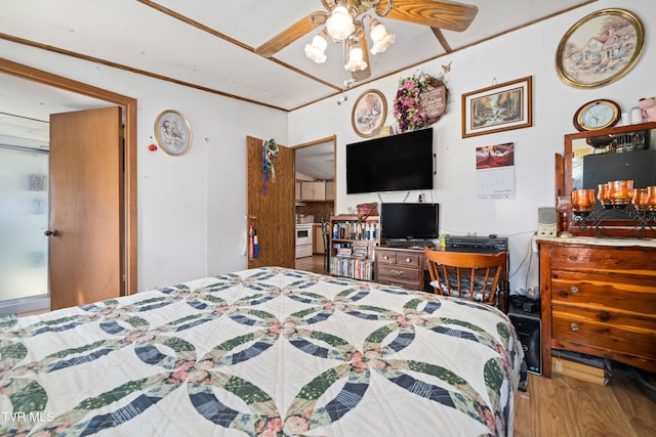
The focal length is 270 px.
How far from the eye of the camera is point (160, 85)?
3.00 m

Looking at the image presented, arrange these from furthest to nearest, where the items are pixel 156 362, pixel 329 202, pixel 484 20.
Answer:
pixel 329 202
pixel 484 20
pixel 156 362

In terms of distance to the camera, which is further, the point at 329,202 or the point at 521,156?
the point at 329,202

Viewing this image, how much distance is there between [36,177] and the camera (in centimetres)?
347

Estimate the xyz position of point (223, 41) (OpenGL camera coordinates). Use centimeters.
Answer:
(-93, 158, -242)

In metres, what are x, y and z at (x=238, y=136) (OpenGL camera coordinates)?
(-1.21, 1.11, -3.66)

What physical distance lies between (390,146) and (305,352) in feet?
8.70

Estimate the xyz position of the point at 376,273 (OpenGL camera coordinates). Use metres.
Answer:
(0.49, -0.56, -2.74)

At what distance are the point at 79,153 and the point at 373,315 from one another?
343cm

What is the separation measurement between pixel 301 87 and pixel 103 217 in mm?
2633

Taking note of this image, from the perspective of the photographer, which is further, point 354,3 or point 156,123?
point 156,123

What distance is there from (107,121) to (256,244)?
205 cm

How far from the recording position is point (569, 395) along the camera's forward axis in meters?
1.66

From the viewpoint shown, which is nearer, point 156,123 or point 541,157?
point 541,157

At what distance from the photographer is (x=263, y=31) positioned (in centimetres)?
229

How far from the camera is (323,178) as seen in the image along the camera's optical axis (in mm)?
7441

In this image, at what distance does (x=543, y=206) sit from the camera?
7.30 ft

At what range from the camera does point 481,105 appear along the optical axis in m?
2.54

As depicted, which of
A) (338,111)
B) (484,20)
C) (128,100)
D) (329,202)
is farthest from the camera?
(329,202)

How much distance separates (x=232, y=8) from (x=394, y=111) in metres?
1.82

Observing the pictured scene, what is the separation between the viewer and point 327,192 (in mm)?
7121

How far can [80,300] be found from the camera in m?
2.82

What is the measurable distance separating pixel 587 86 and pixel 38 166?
5.92 m
